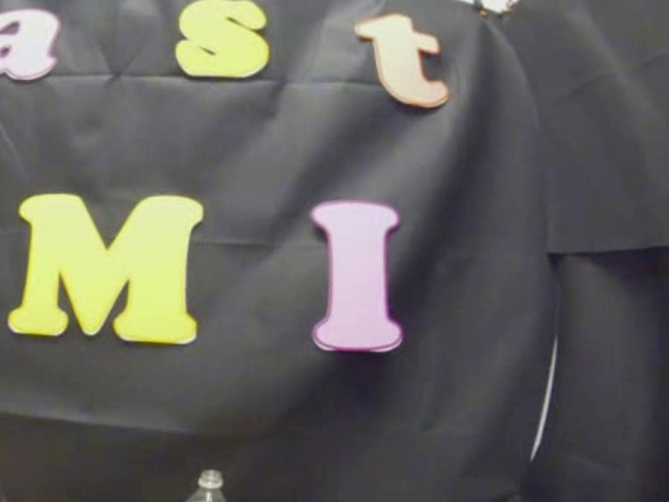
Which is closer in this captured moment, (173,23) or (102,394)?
(102,394)

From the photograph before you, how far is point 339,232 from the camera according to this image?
0.903 metres

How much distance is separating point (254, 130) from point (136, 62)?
0.977 feet

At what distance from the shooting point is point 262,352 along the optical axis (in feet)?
2.712

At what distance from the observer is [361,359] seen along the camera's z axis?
0.867m

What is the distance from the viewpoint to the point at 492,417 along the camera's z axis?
902 millimetres

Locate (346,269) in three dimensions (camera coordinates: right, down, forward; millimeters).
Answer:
(22, 38, 890)

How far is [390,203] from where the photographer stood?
92.7 centimetres

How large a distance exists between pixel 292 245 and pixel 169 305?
257 mm

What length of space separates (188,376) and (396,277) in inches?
17.04

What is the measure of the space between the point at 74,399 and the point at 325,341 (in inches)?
18.54

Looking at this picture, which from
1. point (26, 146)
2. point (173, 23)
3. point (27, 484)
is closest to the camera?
point (27, 484)

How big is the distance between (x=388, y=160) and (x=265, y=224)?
0.293m

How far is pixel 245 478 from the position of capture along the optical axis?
2.567 feet

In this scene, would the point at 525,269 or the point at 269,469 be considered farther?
the point at 525,269

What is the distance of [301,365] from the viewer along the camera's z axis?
833 mm

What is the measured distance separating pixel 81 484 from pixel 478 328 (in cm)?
83.6

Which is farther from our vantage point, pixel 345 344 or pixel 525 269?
pixel 525 269

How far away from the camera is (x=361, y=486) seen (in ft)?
2.742

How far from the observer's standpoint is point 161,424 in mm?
754

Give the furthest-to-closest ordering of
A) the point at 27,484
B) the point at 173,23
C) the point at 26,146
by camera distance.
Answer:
the point at 173,23, the point at 26,146, the point at 27,484

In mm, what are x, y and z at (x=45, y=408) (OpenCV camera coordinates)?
(-499, 315, 693)

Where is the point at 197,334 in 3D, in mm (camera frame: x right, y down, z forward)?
(-239, 167, 810)
